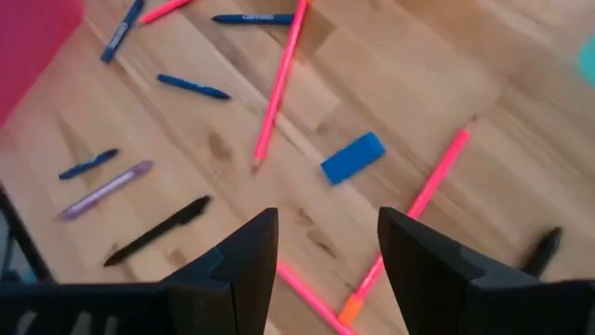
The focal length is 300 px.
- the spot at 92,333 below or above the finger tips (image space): below
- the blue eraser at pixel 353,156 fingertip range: 5.4 inches
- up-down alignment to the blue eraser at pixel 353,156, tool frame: 0.8 inches down
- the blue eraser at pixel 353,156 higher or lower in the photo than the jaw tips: higher
